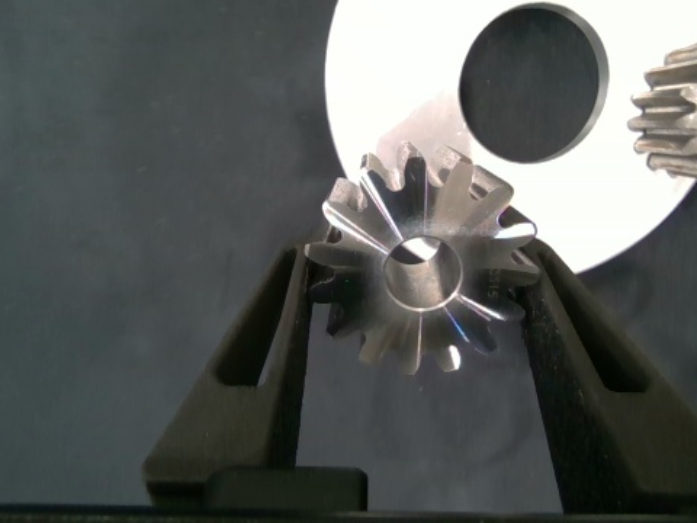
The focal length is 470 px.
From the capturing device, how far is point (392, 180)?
0.105 meters

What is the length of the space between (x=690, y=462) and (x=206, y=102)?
167mm

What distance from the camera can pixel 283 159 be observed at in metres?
0.173

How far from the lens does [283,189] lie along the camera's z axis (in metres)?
0.176

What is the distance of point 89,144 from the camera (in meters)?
0.173

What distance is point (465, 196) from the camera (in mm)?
99

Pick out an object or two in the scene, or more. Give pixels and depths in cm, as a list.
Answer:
- white round plate (388,87): 15.9 cm
- larger gear (416,279): 10.8 cm

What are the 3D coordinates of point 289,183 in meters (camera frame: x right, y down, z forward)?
(-0.021, -0.029, 0.176)

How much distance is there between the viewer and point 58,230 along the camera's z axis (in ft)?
0.598

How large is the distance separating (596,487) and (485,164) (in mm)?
119

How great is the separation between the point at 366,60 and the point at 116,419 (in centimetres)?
17.6

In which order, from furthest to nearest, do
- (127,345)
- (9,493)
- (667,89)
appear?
(9,493) > (127,345) > (667,89)

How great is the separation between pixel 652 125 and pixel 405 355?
119mm

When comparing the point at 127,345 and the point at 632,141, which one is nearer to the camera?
the point at 632,141

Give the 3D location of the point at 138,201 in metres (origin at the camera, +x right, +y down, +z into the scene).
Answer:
(-0.078, -0.022, 0.179)

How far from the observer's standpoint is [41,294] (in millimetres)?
189

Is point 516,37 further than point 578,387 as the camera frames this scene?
Yes

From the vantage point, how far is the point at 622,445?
6.6 centimetres
